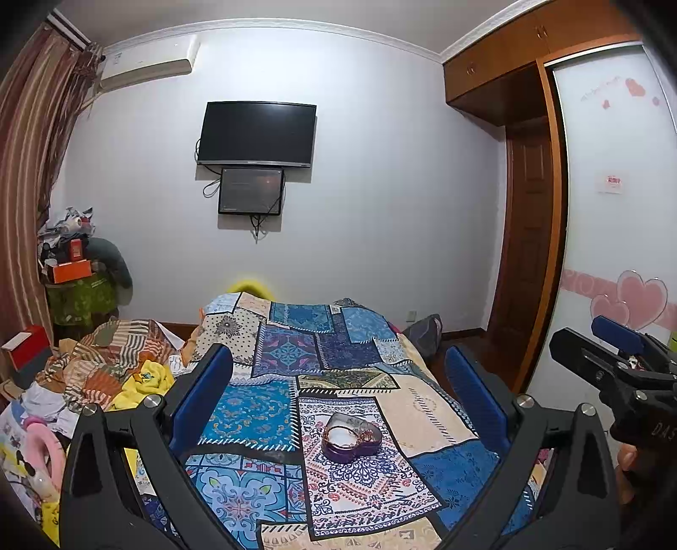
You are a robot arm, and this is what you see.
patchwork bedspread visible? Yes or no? yes
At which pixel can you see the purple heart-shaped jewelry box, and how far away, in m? column 352, row 440, 0.37 m
